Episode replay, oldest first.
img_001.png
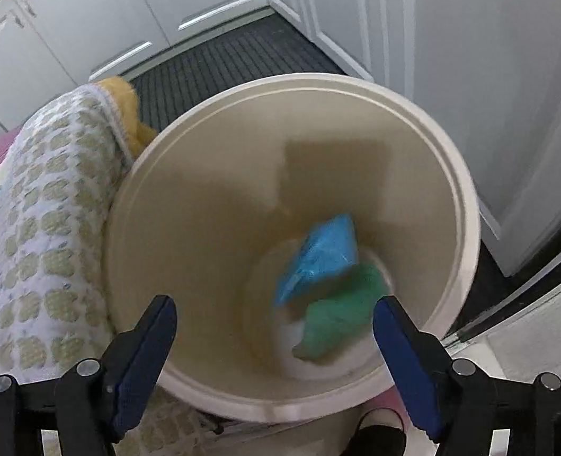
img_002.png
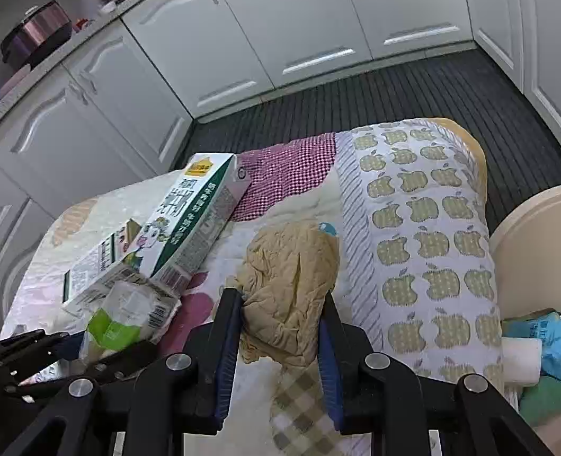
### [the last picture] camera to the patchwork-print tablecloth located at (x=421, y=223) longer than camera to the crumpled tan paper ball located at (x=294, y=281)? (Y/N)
Y

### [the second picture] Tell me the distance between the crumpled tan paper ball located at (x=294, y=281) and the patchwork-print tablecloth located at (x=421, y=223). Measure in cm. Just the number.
10.6

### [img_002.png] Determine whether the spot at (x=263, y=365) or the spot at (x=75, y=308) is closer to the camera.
spot at (x=263, y=365)

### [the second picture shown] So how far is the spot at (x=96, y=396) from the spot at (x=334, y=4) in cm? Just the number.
134.2

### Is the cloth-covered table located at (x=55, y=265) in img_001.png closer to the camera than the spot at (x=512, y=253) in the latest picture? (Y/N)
Y

